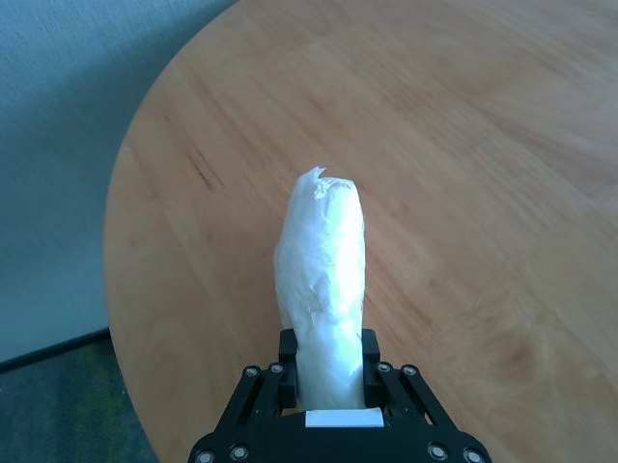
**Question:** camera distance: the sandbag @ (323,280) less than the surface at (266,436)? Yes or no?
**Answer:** No.

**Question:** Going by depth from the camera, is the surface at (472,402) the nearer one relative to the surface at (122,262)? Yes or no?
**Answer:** Yes.

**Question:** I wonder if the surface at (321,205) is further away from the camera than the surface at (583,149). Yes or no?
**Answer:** No.

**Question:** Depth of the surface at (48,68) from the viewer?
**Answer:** From the viewpoint of this photo, the surface at (48,68) is 40.2 cm away.

